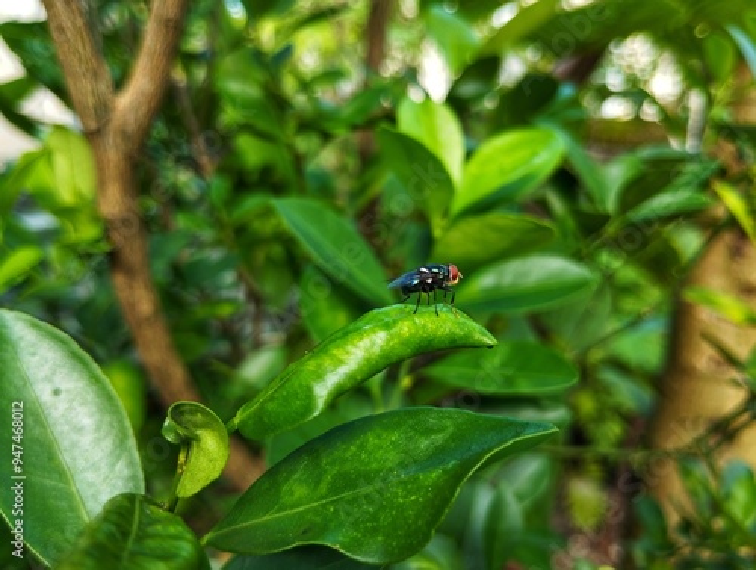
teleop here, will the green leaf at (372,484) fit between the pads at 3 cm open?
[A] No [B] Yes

B

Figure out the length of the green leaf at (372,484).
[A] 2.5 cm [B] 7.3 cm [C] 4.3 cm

C

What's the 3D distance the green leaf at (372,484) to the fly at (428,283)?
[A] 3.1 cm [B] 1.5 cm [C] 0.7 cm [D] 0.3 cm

A

